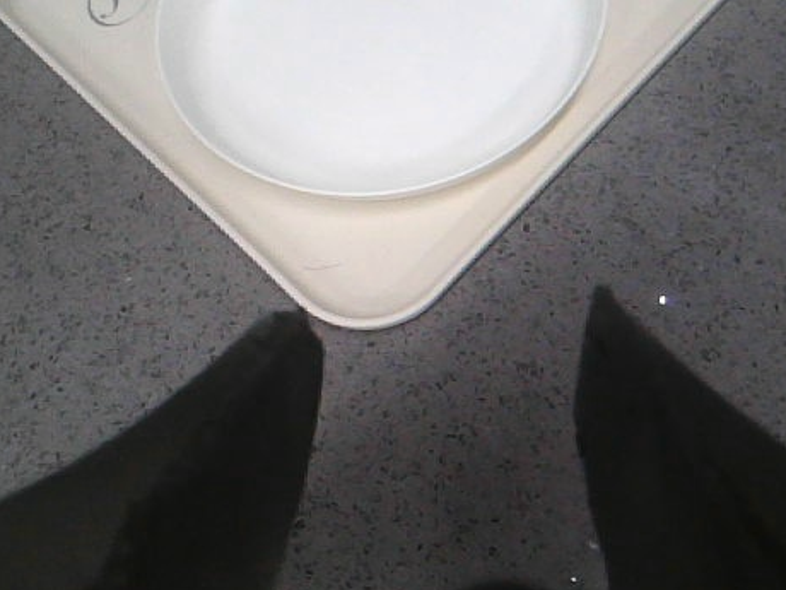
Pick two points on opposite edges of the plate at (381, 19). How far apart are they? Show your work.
True size ~ 18.4 cm
Edge pixels: (158, 17), (604, 17)
Size in pixels = 604 - 158 = 446 px
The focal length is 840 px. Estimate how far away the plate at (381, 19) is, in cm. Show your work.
Depth = focal length * true size / size in pixels = 840 * 18.4 / 446 = 34.7 cm
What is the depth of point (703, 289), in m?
0.291
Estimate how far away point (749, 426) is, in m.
0.087
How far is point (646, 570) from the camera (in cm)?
9.2
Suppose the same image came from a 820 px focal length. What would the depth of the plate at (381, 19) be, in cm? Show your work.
Depth = focal length * true size / size in pixels = 820 * 18.4 / 446 = 33.8 cm
